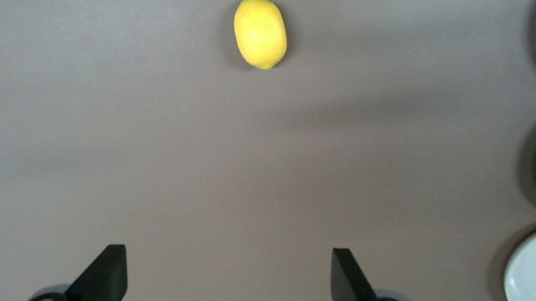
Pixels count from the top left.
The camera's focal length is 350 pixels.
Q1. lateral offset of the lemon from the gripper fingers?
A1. 2.0 centimetres to the right

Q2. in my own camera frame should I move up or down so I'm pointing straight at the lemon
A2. Up

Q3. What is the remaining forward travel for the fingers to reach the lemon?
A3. About 25.8 centimetres

